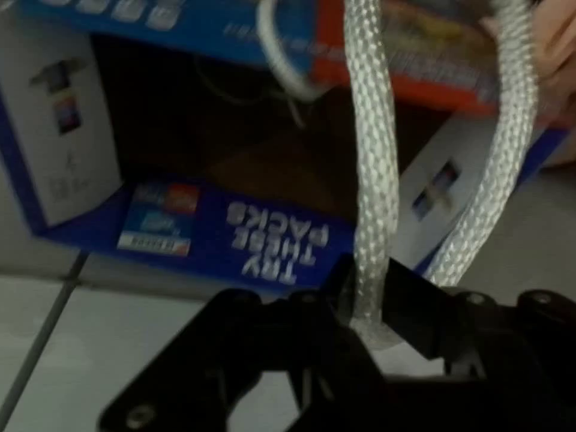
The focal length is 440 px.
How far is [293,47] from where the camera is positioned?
0.17m

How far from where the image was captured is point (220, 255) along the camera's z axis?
0.968ft

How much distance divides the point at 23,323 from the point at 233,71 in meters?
0.29

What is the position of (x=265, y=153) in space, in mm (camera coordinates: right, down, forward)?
(-20, -56, 394)

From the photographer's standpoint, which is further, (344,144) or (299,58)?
(344,144)

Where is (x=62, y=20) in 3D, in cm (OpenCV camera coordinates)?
(-9.5, -8.2, 18.5)

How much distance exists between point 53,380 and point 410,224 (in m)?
0.24

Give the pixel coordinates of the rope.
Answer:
[374, 150]

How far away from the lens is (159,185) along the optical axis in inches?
12.81

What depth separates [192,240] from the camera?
0.979 feet

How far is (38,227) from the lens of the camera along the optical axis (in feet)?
0.89

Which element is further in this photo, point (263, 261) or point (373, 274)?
point (263, 261)

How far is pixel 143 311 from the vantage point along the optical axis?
0.30 meters

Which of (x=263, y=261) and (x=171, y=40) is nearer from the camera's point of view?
(x=171, y=40)

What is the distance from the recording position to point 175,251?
0.950 ft

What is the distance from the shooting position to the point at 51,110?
0.801 ft

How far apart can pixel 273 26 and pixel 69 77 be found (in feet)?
0.45

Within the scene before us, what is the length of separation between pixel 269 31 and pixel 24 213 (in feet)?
0.62
